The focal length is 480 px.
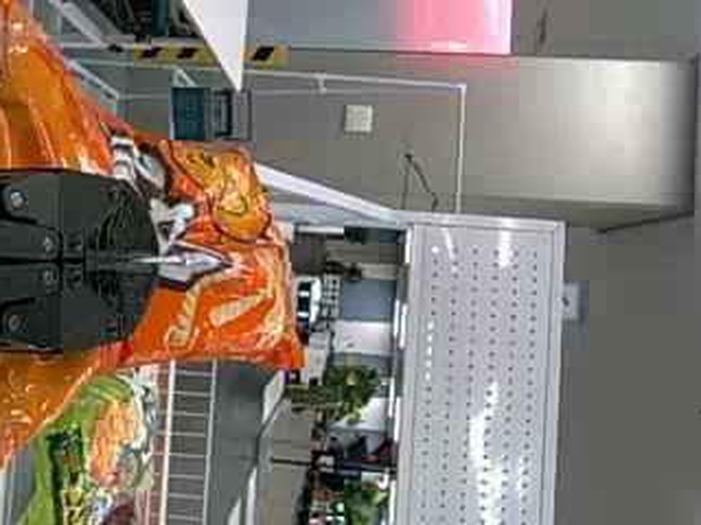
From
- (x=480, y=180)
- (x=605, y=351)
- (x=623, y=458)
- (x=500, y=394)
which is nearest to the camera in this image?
(x=500, y=394)

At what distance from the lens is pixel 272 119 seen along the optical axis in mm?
2263

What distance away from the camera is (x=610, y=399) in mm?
2735

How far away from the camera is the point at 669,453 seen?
2.246m

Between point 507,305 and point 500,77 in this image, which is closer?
point 507,305

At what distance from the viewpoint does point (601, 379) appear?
2.830 m

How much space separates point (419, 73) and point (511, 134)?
20.34 inches

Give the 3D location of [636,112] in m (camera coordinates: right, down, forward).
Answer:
(1.291, -0.682, 2.225)

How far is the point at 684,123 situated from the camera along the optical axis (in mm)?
2222

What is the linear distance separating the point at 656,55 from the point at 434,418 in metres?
2.784

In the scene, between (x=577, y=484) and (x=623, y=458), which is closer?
(x=623, y=458)

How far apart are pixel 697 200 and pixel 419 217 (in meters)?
2.152

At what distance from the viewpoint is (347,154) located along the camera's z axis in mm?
2245

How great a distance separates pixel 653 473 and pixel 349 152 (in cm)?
209.8

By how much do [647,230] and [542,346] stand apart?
2.309m

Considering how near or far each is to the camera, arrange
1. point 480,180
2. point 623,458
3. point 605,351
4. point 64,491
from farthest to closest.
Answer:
point 605,351
point 623,458
point 480,180
point 64,491

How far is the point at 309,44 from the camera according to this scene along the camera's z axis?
2.306 metres

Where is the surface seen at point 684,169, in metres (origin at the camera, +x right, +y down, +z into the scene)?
(1.491, -0.418, 2.212)

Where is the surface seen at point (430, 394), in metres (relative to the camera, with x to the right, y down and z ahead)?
(0.099, 0.166, 0.602)

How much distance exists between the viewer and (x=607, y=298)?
2.844 m

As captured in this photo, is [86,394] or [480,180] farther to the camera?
[480,180]

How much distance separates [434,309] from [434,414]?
13.1cm

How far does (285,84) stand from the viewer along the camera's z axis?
2.274 meters
